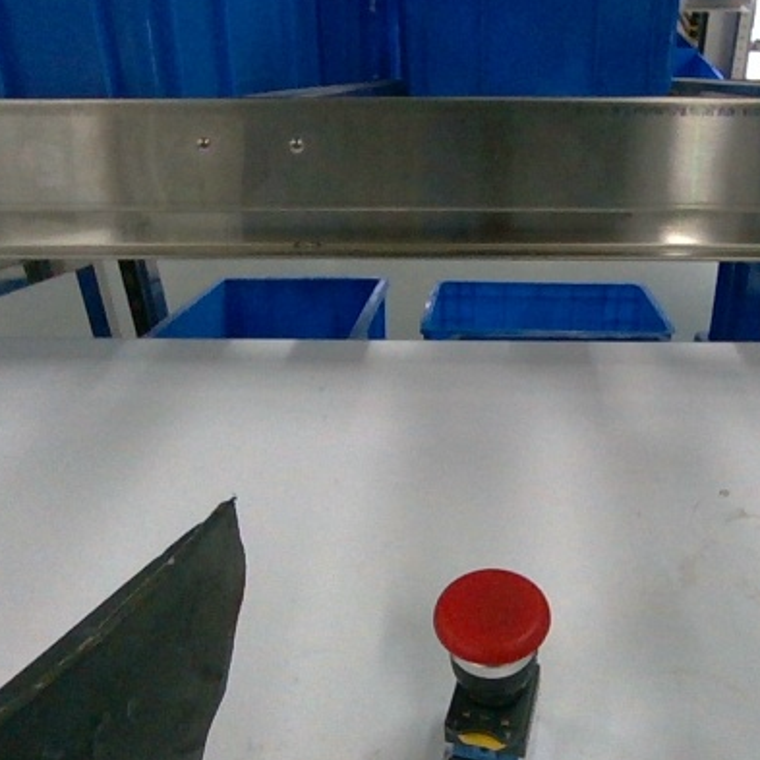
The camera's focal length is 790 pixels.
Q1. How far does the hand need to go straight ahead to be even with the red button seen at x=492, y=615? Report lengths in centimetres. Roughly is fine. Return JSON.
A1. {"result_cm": 11}

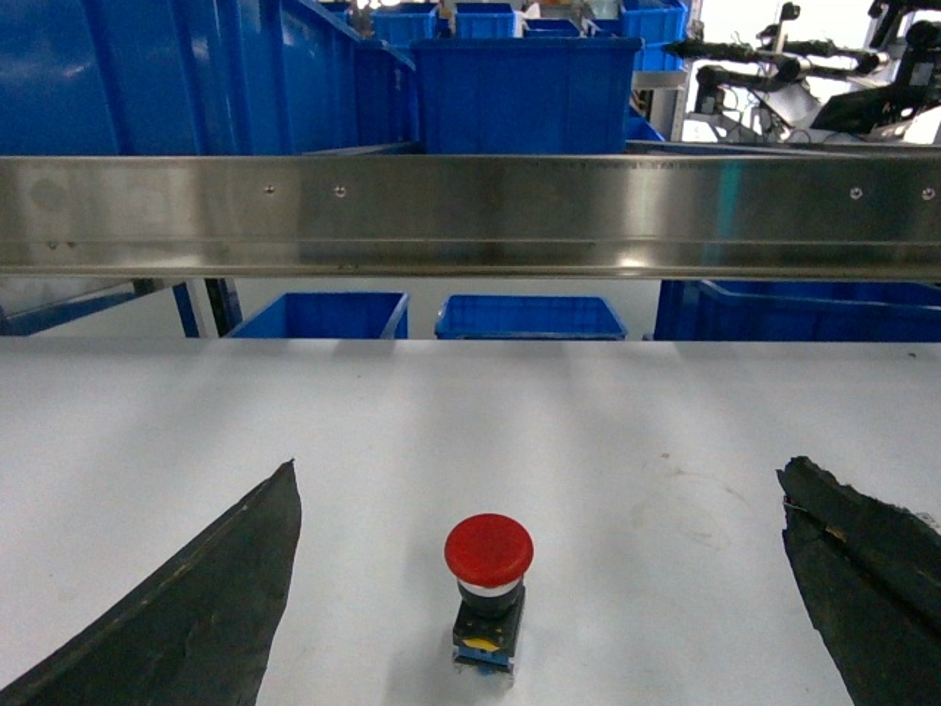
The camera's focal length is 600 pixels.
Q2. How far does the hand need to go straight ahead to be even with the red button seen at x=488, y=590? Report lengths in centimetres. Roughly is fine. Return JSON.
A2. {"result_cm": 9}

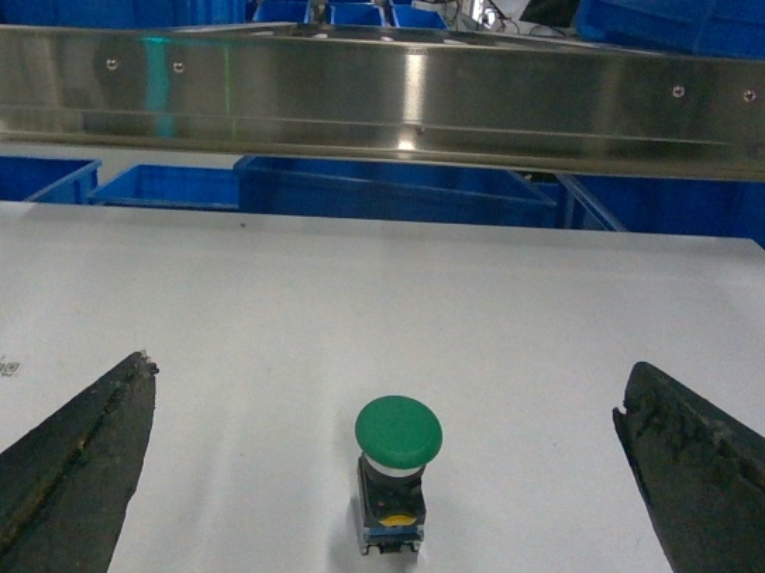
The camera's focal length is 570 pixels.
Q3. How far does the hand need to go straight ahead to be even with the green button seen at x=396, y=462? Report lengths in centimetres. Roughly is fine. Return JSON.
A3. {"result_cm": 8}

